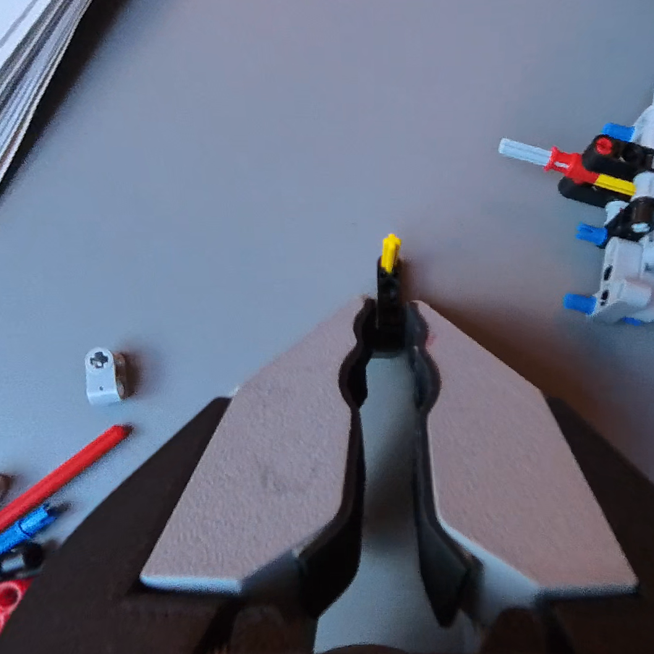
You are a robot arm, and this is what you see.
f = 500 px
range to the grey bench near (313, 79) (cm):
18.2
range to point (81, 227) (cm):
17.0
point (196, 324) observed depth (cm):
15.8
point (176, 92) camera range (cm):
18.3
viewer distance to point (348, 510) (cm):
7.2
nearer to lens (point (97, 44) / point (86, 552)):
point (86, 552)
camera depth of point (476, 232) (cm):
16.2
